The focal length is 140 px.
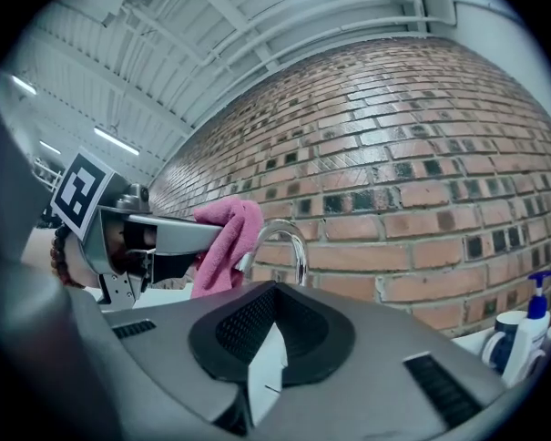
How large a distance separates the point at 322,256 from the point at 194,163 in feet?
3.820

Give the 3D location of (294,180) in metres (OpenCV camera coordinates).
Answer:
(0.056, -0.116, 0.389)

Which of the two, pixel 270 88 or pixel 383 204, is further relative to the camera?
pixel 270 88

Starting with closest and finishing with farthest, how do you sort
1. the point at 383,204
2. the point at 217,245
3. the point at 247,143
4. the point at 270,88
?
the point at 217,245 < the point at 383,204 < the point at 247,143 < the point at 270,88

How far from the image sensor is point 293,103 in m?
0.519

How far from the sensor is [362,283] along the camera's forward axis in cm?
23.1

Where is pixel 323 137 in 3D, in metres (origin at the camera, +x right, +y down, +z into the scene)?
(0.152, -0.261, 0.376)

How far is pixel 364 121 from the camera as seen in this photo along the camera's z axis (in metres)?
0.311

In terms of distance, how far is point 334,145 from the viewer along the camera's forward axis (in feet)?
1.139

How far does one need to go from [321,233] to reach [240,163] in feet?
1.531

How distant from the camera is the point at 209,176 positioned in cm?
71.9

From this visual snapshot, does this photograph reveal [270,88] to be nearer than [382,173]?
No

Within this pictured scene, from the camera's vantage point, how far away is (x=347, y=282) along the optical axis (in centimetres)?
24.6

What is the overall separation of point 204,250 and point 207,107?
2400 mm

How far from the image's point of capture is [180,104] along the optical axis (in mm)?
1423

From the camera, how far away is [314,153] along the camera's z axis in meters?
0.377

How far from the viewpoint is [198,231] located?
124 mm

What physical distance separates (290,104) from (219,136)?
595 millimetres

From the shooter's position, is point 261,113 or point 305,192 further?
point 261,113

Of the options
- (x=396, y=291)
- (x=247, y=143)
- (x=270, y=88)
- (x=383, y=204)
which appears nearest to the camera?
(x=396, y=291)

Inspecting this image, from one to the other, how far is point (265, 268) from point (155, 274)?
0.263m

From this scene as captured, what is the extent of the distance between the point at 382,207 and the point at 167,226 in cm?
35.4

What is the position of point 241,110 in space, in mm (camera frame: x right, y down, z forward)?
(-251, -804, 827)
